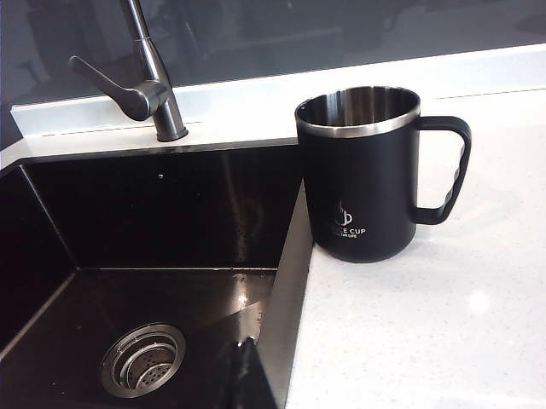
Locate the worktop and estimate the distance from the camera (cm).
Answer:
(443,324), 23.7 cm

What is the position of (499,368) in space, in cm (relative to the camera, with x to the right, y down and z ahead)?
(11.8, 8.8, 20.7)

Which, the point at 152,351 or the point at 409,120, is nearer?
the point at 409,120

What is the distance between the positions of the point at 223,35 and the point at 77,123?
11.87 inches

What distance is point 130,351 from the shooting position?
0.462 meters

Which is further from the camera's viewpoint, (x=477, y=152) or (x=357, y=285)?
(x=477, y=152)

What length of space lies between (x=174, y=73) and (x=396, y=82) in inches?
13.49

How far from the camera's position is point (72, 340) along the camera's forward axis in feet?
1.599

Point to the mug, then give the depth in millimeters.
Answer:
(362, 174), 253 millimeters

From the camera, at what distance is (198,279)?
55.1cm

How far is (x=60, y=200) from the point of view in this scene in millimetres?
562

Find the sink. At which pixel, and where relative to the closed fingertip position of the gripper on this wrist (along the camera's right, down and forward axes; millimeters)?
[162,255], offset (-164, 41, 486)

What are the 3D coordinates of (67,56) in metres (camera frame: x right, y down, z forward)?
(-0.338, -0.236, 0.627)

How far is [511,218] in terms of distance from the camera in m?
0.310

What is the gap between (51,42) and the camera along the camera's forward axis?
618 mm

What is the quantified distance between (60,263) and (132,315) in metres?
0.175

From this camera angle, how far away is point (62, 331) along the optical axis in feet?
1.655

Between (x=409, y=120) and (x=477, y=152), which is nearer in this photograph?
(x=409, y=120)

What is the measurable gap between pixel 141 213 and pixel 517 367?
0.479 metres

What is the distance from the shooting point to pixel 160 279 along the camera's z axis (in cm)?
56.5
